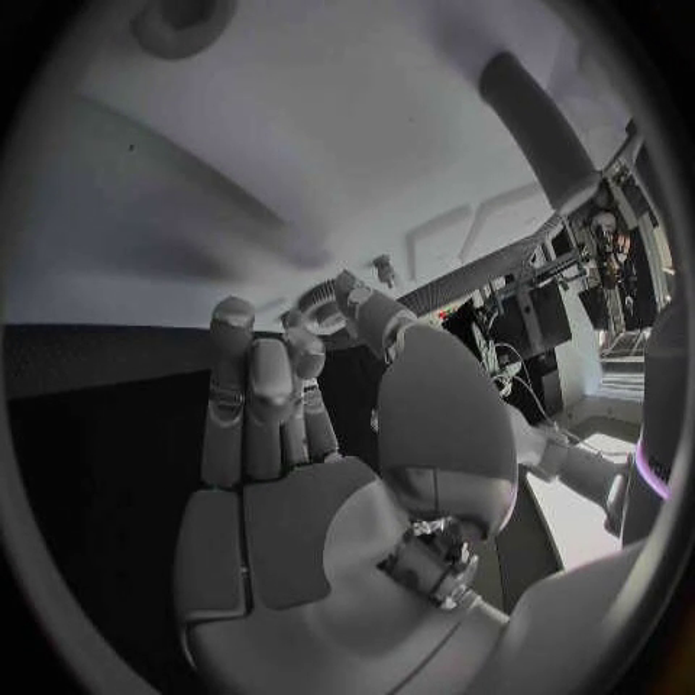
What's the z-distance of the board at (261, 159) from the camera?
4.2 cm from the camera.
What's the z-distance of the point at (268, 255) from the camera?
9.7 cm from the camera.
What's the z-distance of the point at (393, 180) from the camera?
7.0 cm from the camera.
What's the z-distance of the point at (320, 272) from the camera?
13.8 cm from the camera.
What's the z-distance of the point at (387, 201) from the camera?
8.5 cm from the camera.
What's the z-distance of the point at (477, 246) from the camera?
18.2 cm from the camera.
